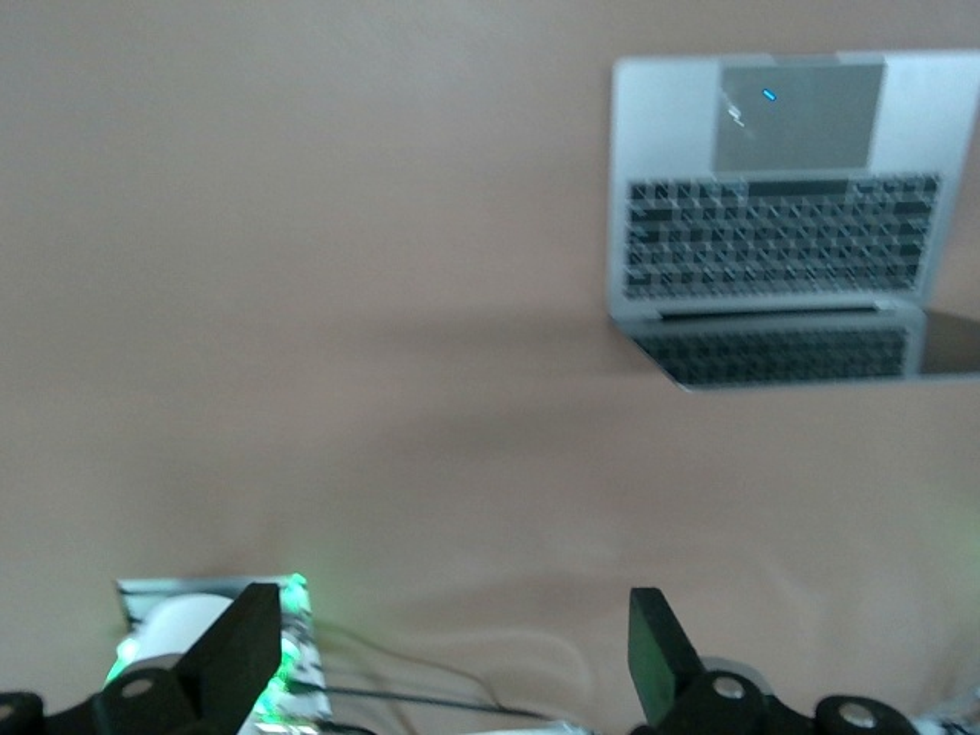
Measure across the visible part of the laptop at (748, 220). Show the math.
Physical size ~ 30.4 cm
Endpoints: (609, 223), (950, 218)
Apparent size = sqrt((950 - 609)**2 + (223 - 218)**2) = 341 px
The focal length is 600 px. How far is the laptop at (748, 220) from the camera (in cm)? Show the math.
Distance from the camera = focal length * physical size / apparent size = 600 * 30.4 / 341 = 53.5 cm
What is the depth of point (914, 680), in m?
0.725
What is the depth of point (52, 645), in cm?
64.6
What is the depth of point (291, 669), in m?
0.671
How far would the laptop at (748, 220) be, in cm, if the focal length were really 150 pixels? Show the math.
Distance from the camera = focal length * physical size / apparent size = 150 * 30.4 / 341 = 13.4 cm
